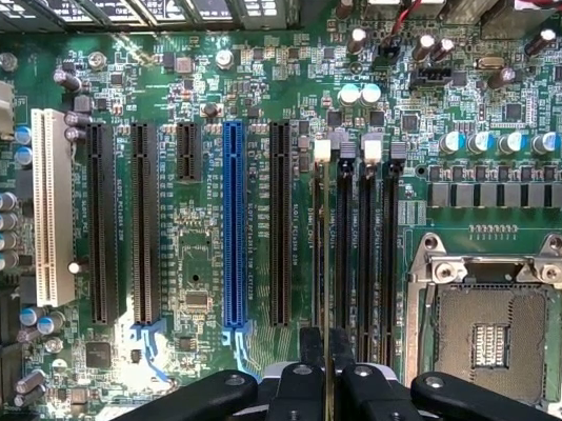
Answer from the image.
measured depth of the surface at (500, 331): 0.185 meters
the surface at (112, 277) depth estimate: 0.192 meters
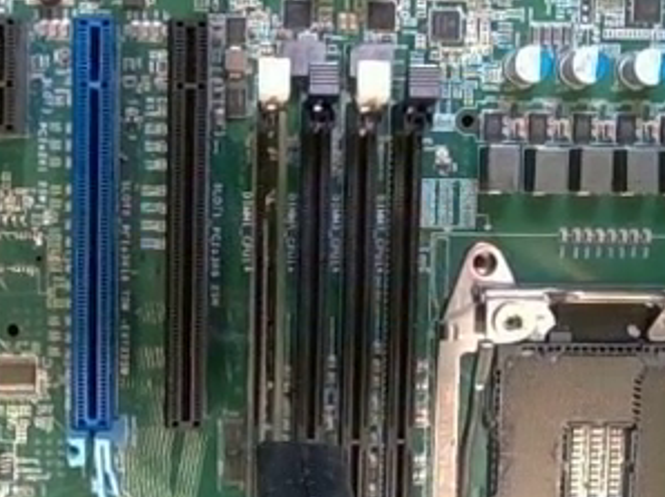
measured depth of the surface at (204, 255): 0.196 meters
the surface at (70, 386) depth estimate: 0.199 meters
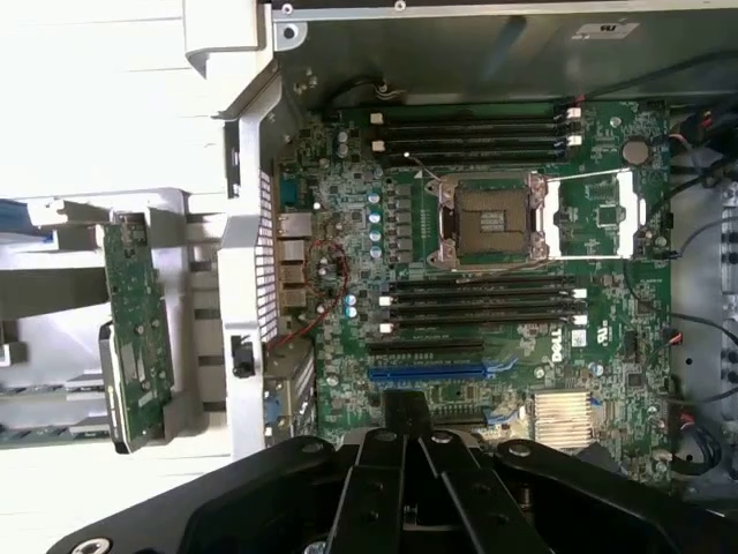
measured depth of the surface at (378, 85): 0.317 meters
the surface at (322, 306) depth estimate: 0.356 meters
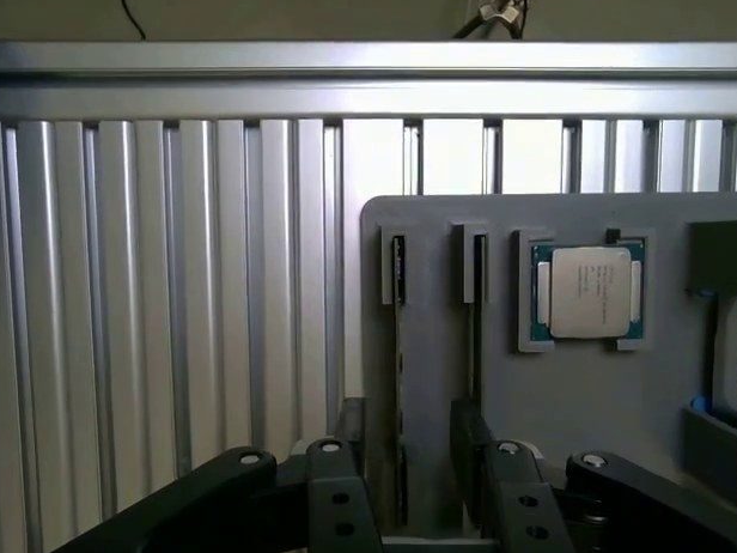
measured depth of the surface at (12, 71): 0.231 meters
the surface at (708, 431) depth estimate: 0.217 meters
